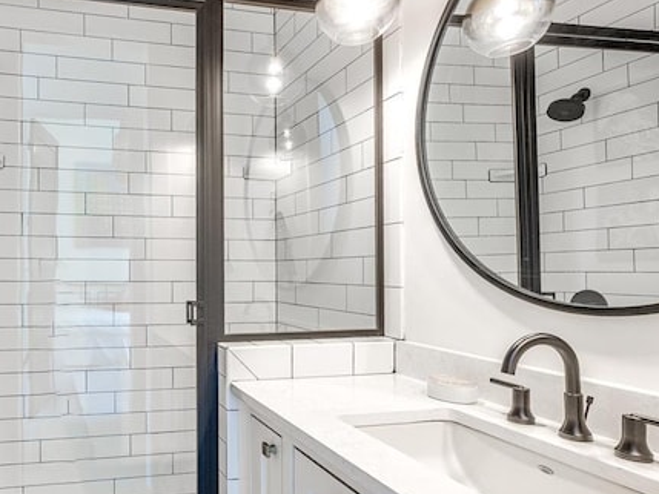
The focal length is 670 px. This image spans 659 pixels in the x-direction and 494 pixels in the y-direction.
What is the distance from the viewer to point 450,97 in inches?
67.5

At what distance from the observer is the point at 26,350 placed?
1872mm

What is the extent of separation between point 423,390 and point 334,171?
0.73 metres

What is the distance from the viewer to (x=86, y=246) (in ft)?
6.14

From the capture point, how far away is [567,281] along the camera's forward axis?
4.46 feet

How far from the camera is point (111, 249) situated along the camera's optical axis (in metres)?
1.89

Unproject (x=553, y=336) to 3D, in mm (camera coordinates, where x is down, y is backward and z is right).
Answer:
(163, -1281, 407)

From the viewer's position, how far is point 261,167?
6.52ft

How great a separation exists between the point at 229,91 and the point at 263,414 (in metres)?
0.93

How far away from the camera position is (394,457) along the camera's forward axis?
3.70ft

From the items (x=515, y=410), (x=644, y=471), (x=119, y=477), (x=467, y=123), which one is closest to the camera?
(x=644, y=471)

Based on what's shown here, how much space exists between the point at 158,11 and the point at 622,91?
1.25 meters

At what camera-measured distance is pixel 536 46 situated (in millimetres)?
1421

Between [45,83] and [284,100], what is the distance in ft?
2.32

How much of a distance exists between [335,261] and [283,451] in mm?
739

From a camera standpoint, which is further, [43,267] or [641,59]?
[43,267]

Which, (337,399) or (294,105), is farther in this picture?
(294,105)

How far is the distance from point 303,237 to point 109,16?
86 centimetres

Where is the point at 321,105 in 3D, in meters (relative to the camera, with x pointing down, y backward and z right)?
(-0.45, -2.11, -0.03)

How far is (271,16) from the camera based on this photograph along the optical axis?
1992 millimetres

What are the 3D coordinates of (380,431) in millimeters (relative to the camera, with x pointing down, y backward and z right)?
(387, -1446, 104)

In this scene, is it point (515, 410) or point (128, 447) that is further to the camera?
point (128, 447)

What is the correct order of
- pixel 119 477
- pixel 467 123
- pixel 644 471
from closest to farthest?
1. pixel 644 471
2. pixel 467 123
3. pixel 119 477
